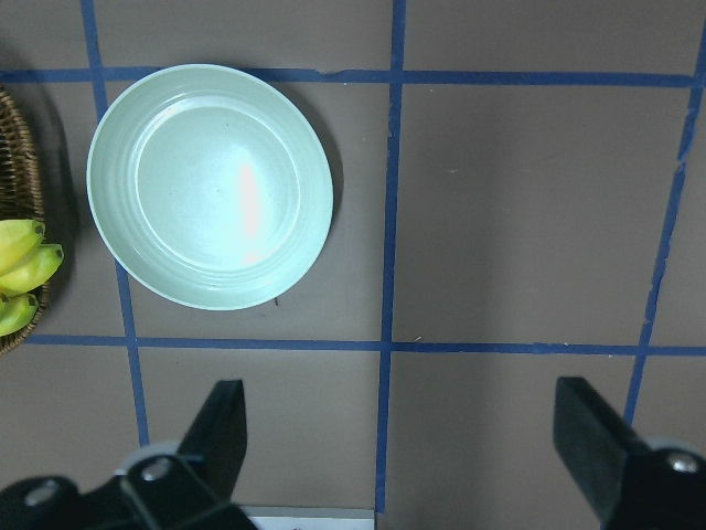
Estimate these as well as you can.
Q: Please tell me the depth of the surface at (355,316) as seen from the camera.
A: The surface at (355,316) sits about 46.9cm away.
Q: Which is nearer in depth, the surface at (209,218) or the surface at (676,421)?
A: Going with the surface at (209,218).
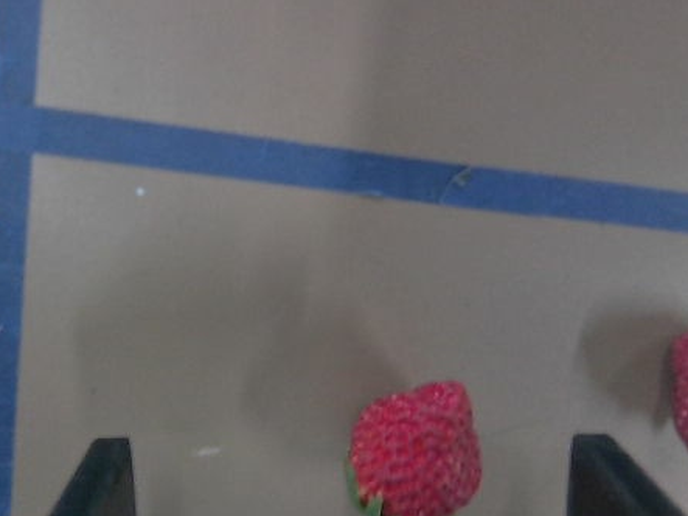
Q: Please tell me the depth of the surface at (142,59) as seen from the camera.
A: The surface at (142,59) sits about 14.9cm away.
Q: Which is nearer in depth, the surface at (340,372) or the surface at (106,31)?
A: Going with the surface at (106,31).
